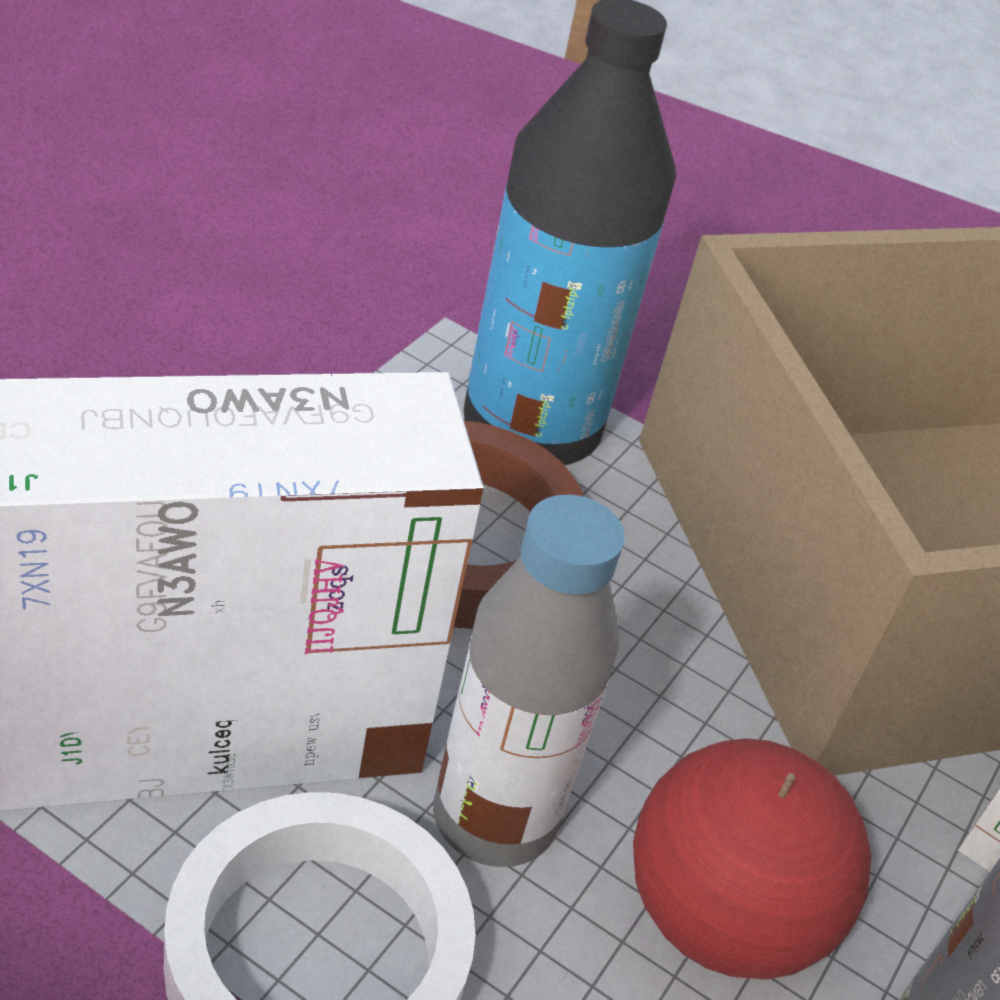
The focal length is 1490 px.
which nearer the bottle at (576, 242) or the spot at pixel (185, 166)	The bottle at (576, 242).
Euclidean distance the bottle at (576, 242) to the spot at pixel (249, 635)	0.23 meters.
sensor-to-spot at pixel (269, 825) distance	0.51 meters.
